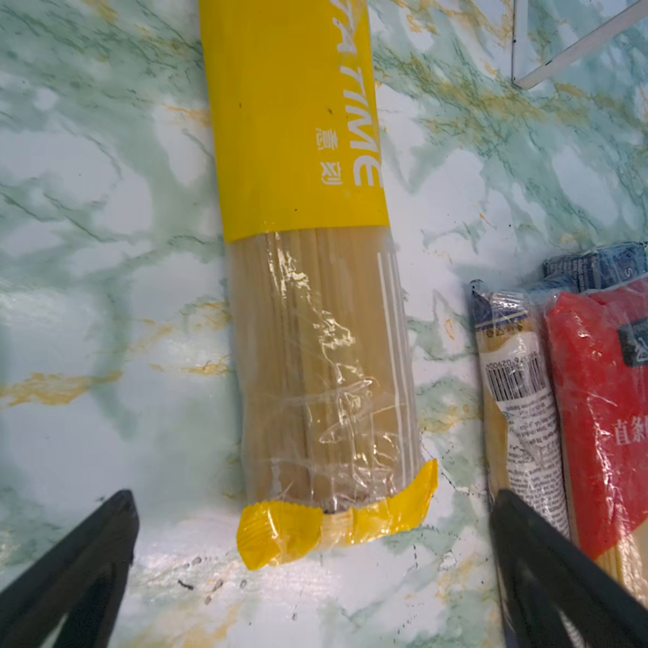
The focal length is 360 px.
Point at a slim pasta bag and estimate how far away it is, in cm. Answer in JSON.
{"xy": [341, 484], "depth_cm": 13.9}
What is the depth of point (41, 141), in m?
0.14
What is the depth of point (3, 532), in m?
0.12
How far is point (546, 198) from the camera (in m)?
0.26
